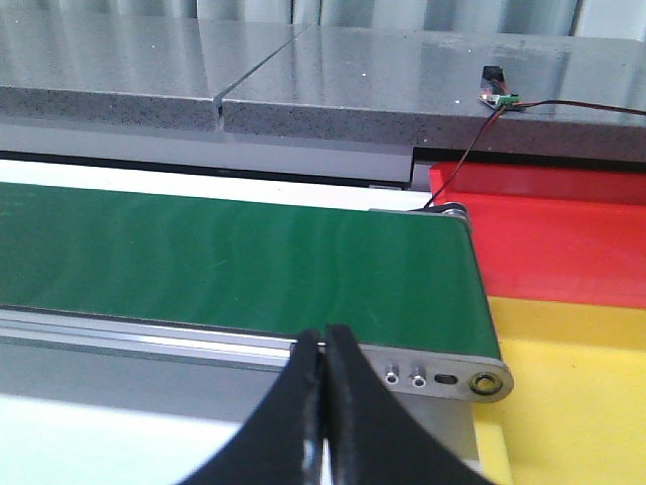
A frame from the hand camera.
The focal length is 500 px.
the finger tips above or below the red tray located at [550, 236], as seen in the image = below
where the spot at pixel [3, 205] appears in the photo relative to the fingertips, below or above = above
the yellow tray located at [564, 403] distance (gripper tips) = 26.1 centimetres
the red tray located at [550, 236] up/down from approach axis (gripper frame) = down: 10.9 centimetres
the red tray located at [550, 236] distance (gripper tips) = 44.2 centimetres
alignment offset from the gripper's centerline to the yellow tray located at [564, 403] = right: 15.0 centimetres, down: 14.1 centimetres
